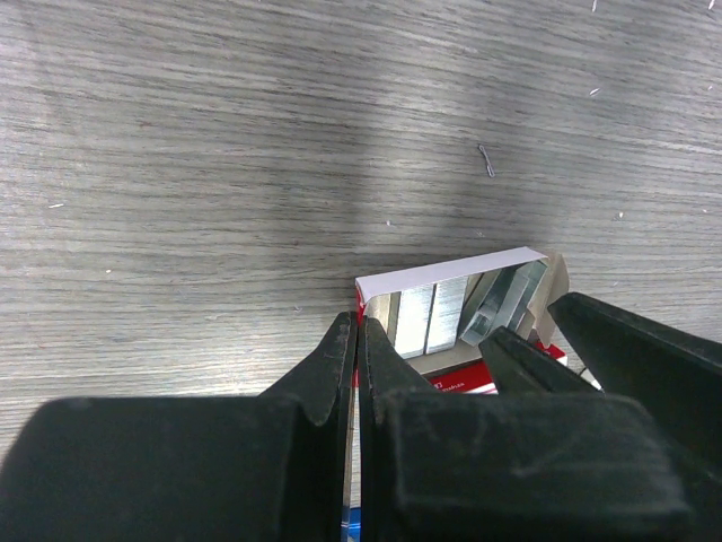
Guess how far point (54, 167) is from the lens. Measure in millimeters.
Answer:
108 mm
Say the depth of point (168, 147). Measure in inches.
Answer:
4 in
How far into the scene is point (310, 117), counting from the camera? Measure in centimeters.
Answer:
12 cm
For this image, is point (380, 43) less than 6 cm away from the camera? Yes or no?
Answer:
no
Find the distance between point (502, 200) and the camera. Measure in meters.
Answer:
0.15 m
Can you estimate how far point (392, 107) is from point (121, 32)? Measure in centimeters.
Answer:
7 cm
